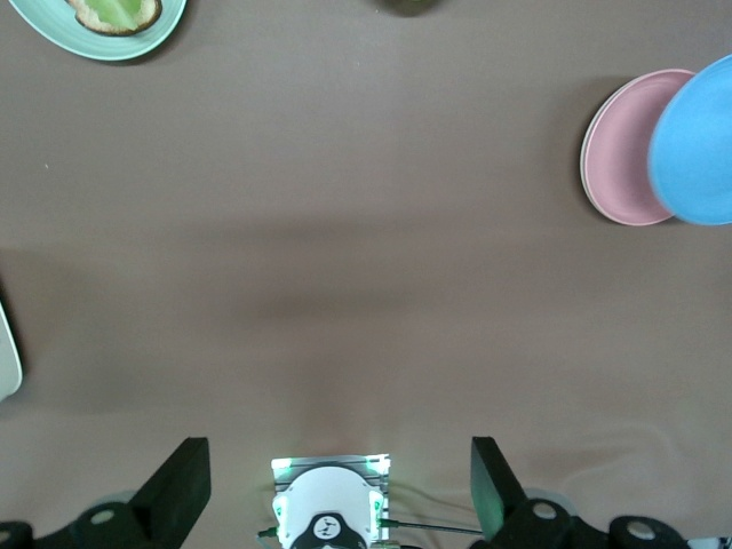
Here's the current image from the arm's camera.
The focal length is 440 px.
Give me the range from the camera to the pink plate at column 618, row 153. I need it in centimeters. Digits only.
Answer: 59.4
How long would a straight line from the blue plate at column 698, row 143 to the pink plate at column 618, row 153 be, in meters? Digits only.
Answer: 0.091
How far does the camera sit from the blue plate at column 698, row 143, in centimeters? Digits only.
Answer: 56.3
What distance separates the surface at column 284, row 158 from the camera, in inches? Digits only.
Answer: 22.3
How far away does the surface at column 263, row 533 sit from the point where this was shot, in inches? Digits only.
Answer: 30.8
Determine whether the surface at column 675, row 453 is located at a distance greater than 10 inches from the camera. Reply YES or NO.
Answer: YES
